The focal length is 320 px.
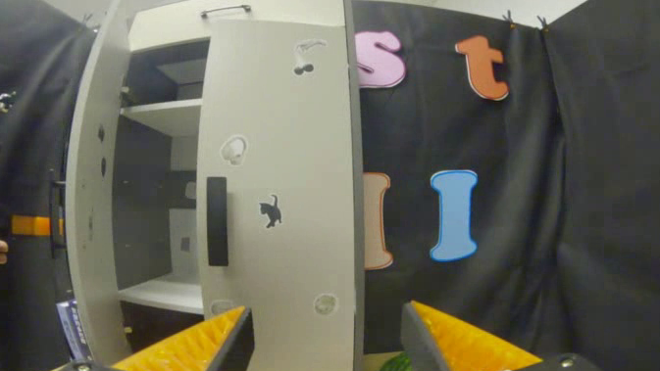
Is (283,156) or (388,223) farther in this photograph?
(388,223)

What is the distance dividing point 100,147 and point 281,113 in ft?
1.12

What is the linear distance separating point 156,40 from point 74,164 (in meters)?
0.37

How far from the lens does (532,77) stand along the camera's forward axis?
3.023ft

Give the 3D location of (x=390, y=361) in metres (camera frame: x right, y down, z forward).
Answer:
(0.156, 0.505, 0.668)

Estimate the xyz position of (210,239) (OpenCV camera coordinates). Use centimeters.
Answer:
(-18.5, 9.6, 45.5)

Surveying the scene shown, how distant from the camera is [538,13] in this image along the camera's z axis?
102.7 cm

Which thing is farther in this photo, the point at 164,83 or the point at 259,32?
the point at 164,83

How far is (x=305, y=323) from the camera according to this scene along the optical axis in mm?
497

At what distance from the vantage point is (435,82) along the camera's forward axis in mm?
901

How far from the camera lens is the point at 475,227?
0.90 meters

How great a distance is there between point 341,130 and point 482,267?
716 millimetres

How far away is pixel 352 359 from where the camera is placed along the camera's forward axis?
1.661ft

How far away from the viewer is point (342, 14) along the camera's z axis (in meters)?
0.56

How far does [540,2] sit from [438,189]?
1.22 m

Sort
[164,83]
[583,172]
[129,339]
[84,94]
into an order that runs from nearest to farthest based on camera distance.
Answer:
[84,94] < [129,339] < [164,83] < [583,172]

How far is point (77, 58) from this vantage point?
621 mm

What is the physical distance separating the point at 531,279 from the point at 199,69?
49.70 inches

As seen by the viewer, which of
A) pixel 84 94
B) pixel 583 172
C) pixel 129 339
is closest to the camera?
pixel 84 94

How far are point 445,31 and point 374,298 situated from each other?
1.03m

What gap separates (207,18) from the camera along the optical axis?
545 millimetres

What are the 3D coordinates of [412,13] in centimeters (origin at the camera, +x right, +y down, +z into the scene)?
(29.6, -69.0, 93.1)
